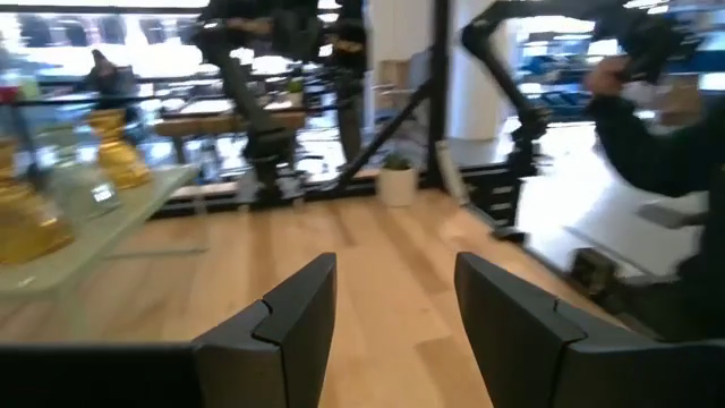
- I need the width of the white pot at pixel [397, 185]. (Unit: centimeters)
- From the image, the width of the white pot at pixel [397, 185] is estimated at 8 centimeters.
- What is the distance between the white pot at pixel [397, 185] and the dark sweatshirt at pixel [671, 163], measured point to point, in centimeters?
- Measured in 3D, the distance from the white pot at pixel [397, 185] to the dark sweatshirt at pixel [671, 163] is 47 centimeters.
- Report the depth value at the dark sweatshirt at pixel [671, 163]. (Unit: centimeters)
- The estimated depth of the dark sweatshirt at pixel [671, 163] from the camera is 61 centimeters.
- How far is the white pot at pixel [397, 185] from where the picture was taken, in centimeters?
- The camera is separated from the white pot at pixel [397, 185] by 75 centimeters.
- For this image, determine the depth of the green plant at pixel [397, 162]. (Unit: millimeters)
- In this image, the depth of the green plant at pixel [397, 162] is roughly 755 millimeters.
